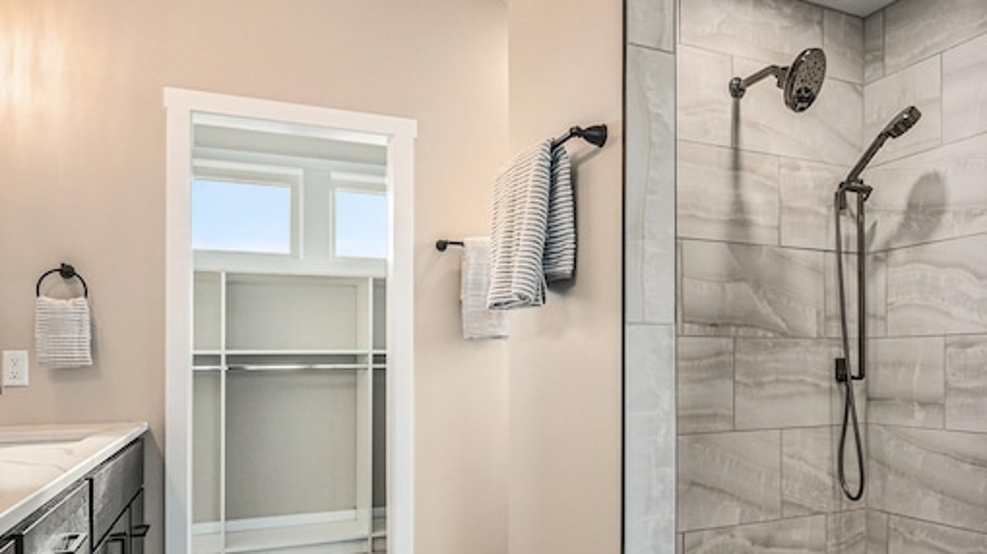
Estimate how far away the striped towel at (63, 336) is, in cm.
235.7
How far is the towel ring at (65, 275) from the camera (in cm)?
242.4
